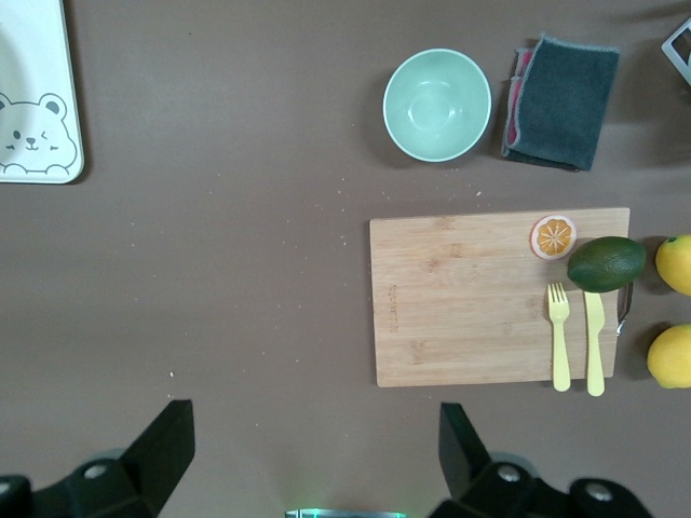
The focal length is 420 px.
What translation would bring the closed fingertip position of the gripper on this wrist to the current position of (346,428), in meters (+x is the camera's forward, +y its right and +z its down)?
(0.459, 0.008, 0.192)

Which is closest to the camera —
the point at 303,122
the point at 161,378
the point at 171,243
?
the point at 303,122

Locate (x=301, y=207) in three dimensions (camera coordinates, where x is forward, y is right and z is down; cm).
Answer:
(54.8, -6.1, -6.9)

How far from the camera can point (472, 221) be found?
53.1cm

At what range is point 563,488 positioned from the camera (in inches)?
24.98

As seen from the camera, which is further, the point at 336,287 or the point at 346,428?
the point at 346,428

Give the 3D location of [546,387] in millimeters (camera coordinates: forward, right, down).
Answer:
(596, 285, 183)

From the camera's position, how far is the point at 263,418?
0.62 metres

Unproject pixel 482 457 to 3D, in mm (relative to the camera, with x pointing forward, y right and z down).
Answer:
(115, 37, 54)

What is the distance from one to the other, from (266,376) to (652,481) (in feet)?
1.98

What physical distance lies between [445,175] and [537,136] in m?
0.11

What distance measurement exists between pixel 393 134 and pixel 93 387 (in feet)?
1.86

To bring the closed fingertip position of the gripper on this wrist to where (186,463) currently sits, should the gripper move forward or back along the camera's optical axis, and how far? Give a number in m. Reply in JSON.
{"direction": "back", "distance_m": 0.023}

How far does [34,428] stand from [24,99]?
0.48m

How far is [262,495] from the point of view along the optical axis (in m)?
0.66

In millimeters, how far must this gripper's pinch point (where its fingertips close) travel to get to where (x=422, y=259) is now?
400

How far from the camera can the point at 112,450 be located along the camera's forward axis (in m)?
0.65

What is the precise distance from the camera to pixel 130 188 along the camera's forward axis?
54.9cm

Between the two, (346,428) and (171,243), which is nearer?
(171,243)

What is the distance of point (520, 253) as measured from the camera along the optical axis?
53.7 centimetres

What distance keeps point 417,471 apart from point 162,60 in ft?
2.21

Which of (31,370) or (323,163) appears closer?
(323,163)

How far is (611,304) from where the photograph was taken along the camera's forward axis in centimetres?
55.2

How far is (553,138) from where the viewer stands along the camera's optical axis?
19.43 inches

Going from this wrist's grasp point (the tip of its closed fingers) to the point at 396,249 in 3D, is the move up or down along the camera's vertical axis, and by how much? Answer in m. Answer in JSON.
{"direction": "up", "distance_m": 0.074}

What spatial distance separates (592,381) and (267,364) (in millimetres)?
454

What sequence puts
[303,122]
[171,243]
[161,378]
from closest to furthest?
[303,122] → [171,243] → [161,378]
